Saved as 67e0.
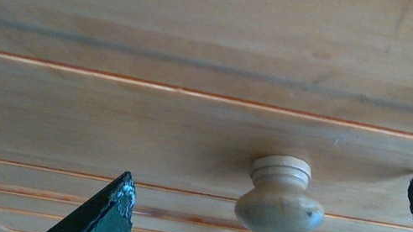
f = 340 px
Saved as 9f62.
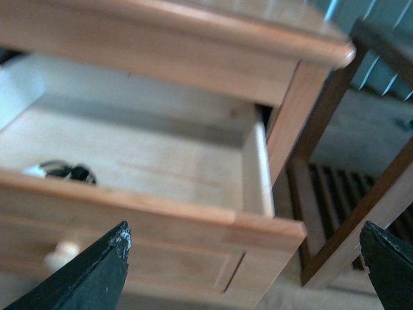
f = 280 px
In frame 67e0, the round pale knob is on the right.
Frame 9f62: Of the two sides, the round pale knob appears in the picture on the left.
